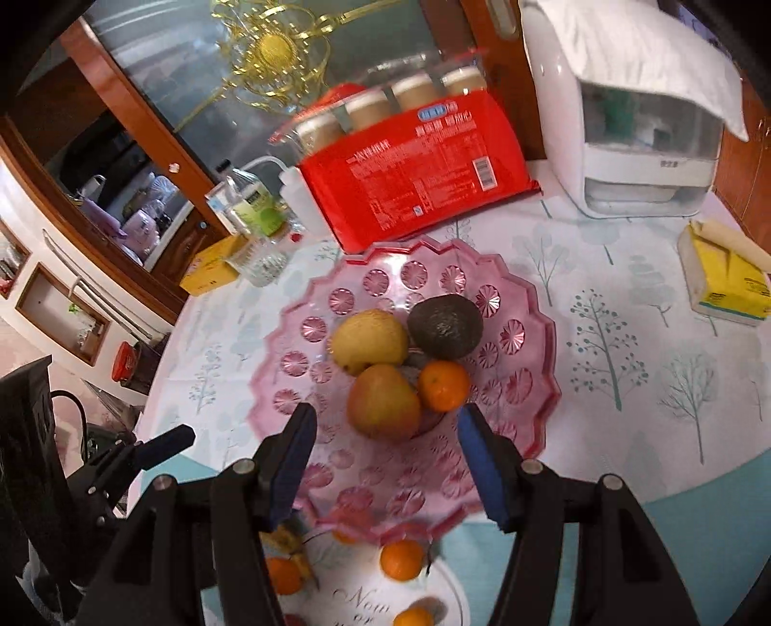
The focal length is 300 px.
Which of the avocado or the red box at (437, 162) would throw a shadow covering less area if both stood equally far from a single light? -> the avocado
At the same range, which of the avocado or the red box at (437, 162) would return fewer points to a depth camera? -> the avocado
